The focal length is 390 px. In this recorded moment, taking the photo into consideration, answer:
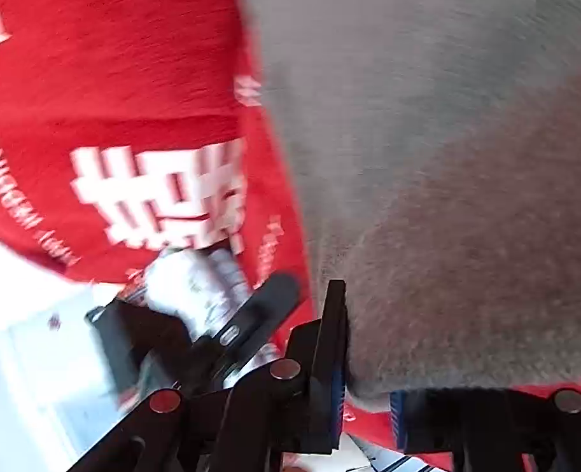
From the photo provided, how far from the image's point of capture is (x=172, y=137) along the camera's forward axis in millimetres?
505

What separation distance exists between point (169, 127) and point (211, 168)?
10.9cm

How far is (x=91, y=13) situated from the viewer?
247 millimetres

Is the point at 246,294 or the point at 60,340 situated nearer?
the point at 246,294

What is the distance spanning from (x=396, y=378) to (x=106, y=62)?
355 mm

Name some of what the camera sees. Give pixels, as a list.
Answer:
- grey garment (564, 79)

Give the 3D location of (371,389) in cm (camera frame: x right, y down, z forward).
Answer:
(1.8, 3.7, 8.7)

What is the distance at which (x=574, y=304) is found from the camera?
58mm

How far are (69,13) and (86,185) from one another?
14.05 inches

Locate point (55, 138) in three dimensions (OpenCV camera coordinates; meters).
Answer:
(-0.325, -0.119, 0.452)

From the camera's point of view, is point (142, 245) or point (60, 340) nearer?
point (142, 245)

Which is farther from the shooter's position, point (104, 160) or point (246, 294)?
point (246, 294)

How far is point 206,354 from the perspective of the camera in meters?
0.198

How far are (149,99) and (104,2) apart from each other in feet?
0.486

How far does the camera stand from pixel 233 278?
0.823 m

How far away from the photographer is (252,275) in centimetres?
76.1

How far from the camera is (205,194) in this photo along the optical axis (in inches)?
25.04

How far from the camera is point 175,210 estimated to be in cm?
65.2
